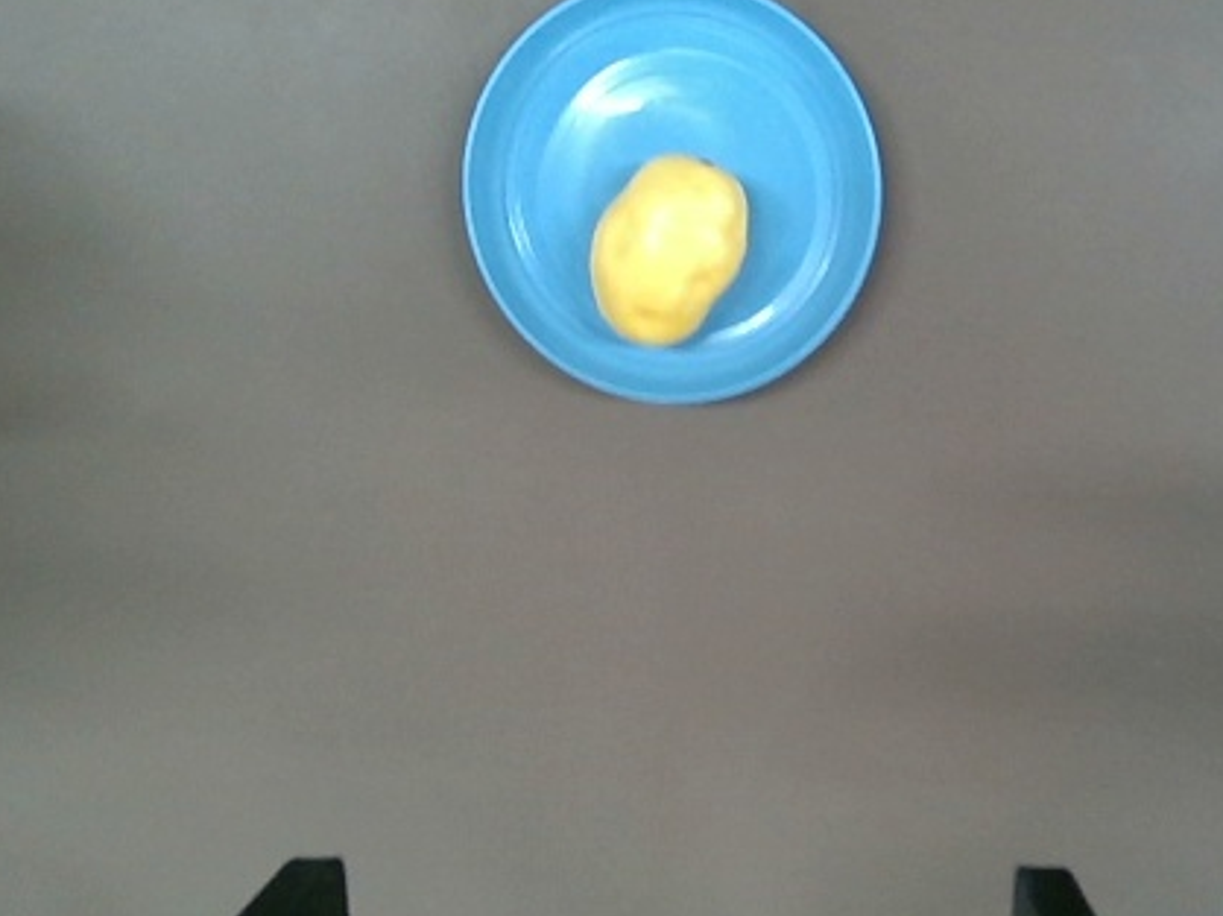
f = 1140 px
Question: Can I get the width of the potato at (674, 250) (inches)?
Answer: Looks like 2.6 in.

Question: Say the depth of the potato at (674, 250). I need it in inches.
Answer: About 20.5 in from the camera.

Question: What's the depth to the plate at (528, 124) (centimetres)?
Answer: It's roughly 54.5 cm from the lens.

